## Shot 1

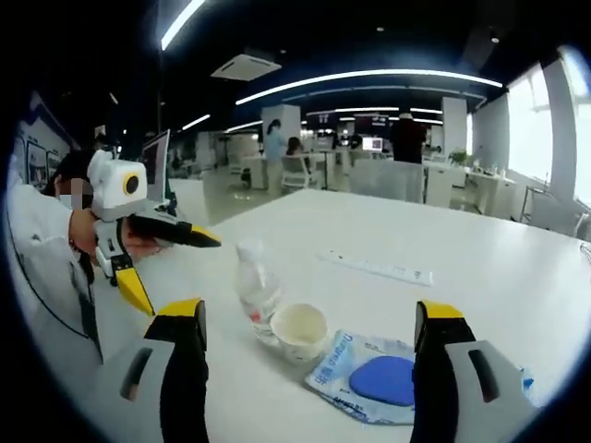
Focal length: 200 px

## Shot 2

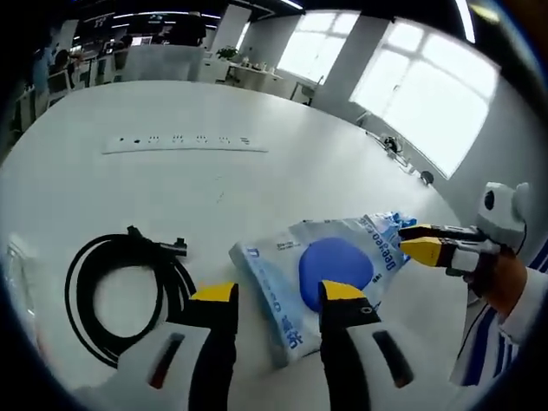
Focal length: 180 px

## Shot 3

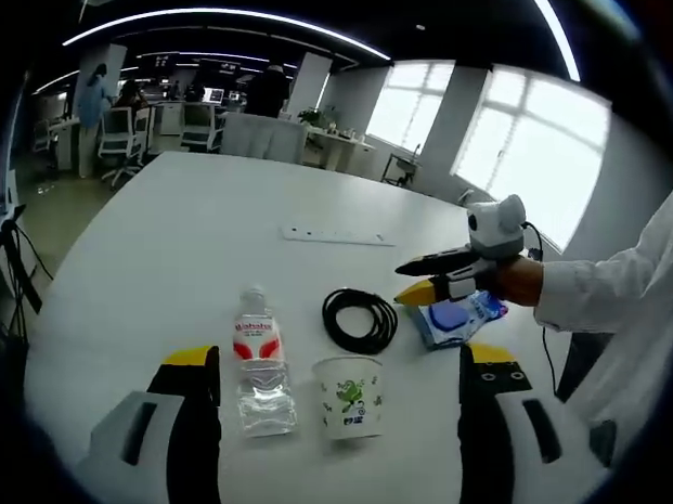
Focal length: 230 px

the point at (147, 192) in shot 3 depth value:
42.0 centimeters
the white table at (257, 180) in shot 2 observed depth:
25.6 centimeters
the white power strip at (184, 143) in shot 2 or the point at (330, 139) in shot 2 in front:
The white power strip at (184, 143) in shot 2
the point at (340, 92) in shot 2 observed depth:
231.0 centimeters
